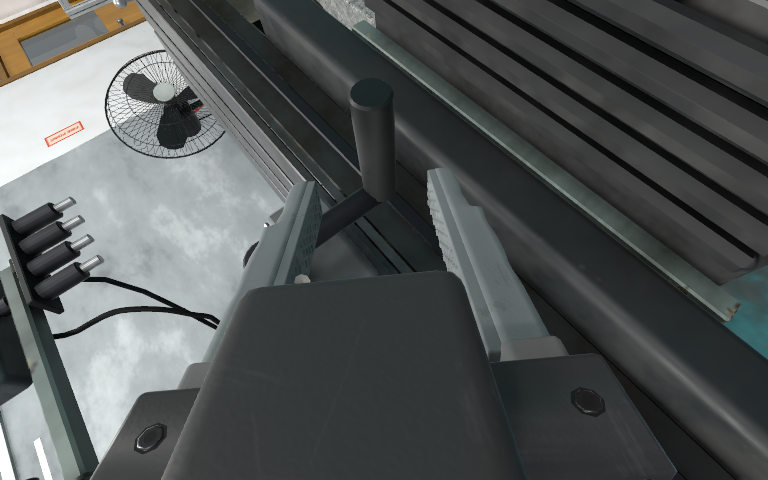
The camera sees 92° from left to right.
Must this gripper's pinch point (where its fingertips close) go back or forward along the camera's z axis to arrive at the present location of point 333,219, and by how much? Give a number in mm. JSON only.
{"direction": "forward", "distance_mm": 62}

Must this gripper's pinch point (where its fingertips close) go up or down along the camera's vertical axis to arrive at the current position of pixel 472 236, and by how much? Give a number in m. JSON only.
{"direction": "down", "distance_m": 0.021}

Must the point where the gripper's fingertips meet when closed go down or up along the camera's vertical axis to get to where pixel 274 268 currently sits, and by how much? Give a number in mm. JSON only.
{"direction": "down", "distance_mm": 30}

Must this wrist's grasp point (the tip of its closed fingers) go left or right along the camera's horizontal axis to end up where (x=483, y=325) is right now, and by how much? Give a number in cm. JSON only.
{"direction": "right", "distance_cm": 2.7}

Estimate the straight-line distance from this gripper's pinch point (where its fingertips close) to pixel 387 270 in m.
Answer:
0.129

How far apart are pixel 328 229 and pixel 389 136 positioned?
0.070 m

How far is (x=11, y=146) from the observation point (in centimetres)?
272.3

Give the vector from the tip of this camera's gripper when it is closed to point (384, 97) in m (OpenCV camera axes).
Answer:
(0.005, -0.045, 0.006)

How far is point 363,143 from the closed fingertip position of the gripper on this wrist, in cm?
3.9

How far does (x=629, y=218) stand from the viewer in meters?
0.270

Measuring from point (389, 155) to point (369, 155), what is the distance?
0.038 feet

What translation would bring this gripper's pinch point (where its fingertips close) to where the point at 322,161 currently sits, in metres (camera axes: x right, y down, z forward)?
(-0.055, -0.055, 0.194)

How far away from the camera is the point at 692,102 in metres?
0.179

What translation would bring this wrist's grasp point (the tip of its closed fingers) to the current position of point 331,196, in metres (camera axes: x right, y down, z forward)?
(-0.044, -0.019, 0.176)

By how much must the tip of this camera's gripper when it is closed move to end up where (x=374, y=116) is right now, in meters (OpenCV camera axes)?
(0.000, -0.036, 0.007)

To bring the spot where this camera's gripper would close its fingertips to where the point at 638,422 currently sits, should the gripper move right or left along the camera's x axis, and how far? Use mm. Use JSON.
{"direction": "right", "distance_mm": 41}

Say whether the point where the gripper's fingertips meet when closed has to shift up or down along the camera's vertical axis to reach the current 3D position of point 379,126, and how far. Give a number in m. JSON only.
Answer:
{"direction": "up", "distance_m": 0.034}

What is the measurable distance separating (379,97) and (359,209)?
0.257ft

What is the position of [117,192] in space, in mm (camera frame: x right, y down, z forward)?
(-1785, -318, 2478)

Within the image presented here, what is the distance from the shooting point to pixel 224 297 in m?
2.102
